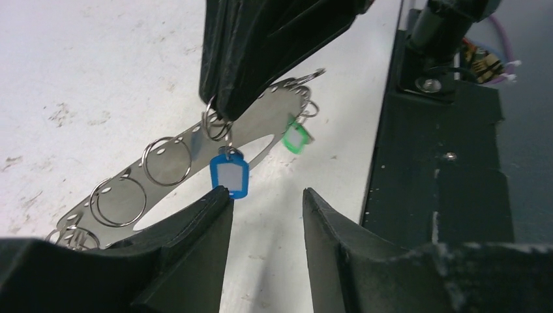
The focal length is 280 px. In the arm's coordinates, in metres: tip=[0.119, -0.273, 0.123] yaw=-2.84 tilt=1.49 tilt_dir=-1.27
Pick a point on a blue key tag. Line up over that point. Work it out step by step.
Blue key tag: pixel (229, 167)
Going straight down, the gripper lands at: (264, 254)
Error right in the picture: about -0.020 m
Error up in the picture: about 0.012 m
Picture right, in the arm's axes = (cos(yaw), sin(yaw)) = (cos(-2.84), sin(-2.84)) = (-0.955, -0.297)
Picture up, in the arm's axes = (-sin(yaw), cos(yaw)) = (0.297, -0.955)
Move = error right * picture right + error up * picture up = -0.020 * (-0.955, -0.297) + 0.012 * (0.297, -0.955) = (0.023, -0.006) m
Goal = tip + move = (0.119, -0.273) + (0.023, -0.006) = (0.142, -0.279) m
Length of the move = sqrt(0.023^2 + (-0.006)^2) = 0.024 m
Lined up already (within 0.02 m)? 0.024 >= 0.02, so no
